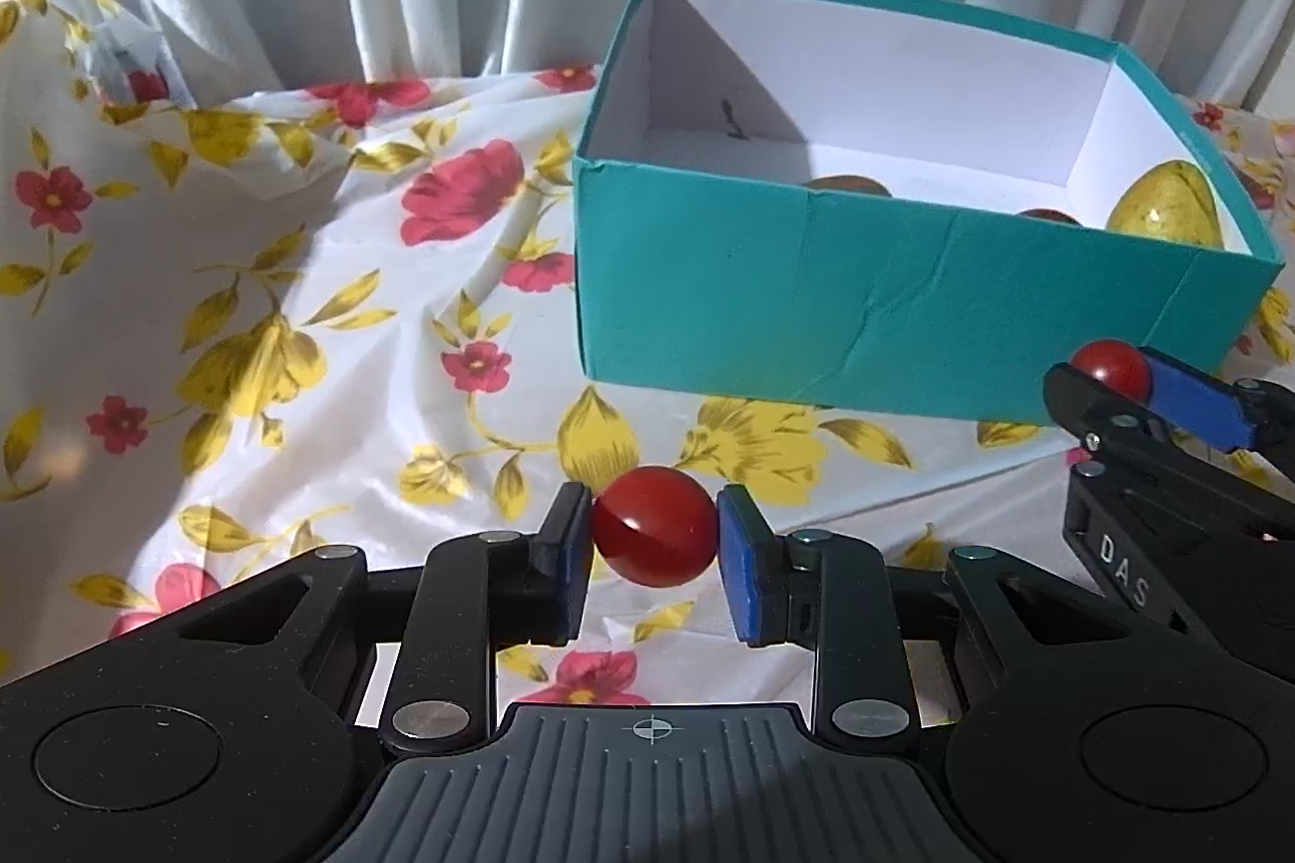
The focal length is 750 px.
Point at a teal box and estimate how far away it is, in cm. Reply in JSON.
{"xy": [733, 278], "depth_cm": 25.8}
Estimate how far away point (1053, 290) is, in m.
0.241
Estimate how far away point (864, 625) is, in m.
0.078
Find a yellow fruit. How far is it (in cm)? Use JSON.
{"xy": [1171, 197], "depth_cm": 25.3}
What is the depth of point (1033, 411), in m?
0.291
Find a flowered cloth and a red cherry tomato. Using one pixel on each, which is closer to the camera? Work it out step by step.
Flowered cloth: at (162, 345), depth ≈ 31.0 cm
Red cherry tomato: at (655, 521), depth ≈ 13.7 cm
Depths: 13.7 < 31.0
Closer to the camera: red cherry tomato
